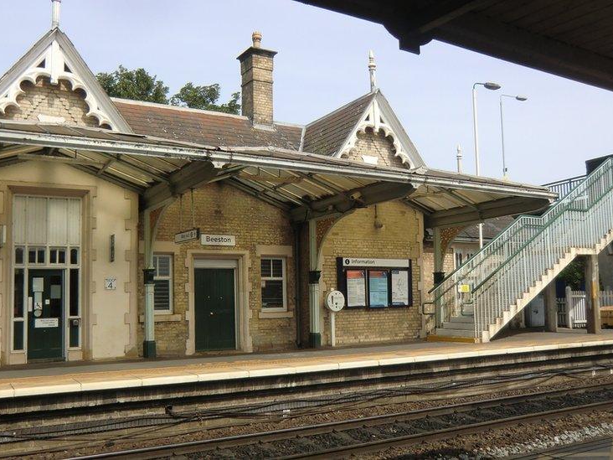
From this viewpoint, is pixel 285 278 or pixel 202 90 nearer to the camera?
pixel 285 278

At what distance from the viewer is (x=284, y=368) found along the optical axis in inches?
416

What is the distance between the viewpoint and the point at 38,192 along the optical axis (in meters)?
12.9

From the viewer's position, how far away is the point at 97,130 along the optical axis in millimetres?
10597

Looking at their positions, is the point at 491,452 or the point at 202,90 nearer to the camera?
the point at 491,452

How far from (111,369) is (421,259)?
917 centimetres

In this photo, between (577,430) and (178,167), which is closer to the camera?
(577,430)

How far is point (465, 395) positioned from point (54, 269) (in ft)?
26.8

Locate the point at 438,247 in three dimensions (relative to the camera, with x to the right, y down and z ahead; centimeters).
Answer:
(345, 46, 1774)

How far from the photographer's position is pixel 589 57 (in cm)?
328

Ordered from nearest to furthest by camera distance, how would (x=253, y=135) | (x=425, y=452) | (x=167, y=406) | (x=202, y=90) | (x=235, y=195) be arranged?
(x=425, y=452) → (x=167, y=406) → (x=235, y=195) → (x=253, y=135) → (x=202, y=90)

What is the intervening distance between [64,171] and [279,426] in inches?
263

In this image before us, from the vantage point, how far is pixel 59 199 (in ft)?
43.2

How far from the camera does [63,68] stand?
14.0 metres

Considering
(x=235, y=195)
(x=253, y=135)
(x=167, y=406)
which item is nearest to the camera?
(x=167, y=406)

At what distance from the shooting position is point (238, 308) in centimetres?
1531

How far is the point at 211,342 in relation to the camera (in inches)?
586

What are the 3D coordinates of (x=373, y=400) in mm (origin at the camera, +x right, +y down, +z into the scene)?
(1125, 2838, 11298)

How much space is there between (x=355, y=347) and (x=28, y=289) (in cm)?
719

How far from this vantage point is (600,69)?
3.33 metres

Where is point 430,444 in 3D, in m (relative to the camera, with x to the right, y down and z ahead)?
(1.55, 2.69, 8.51)

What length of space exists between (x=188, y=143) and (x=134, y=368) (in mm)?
3847

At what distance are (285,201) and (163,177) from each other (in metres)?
3.78
